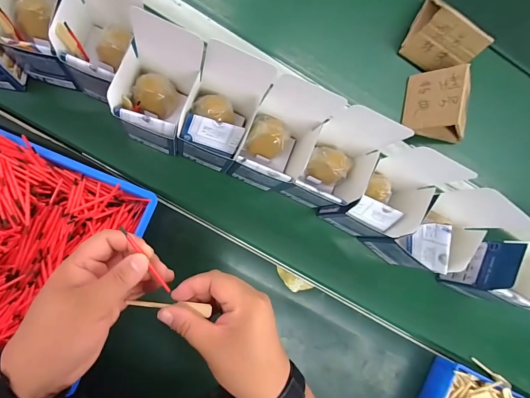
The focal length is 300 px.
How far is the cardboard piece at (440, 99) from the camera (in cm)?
50.7
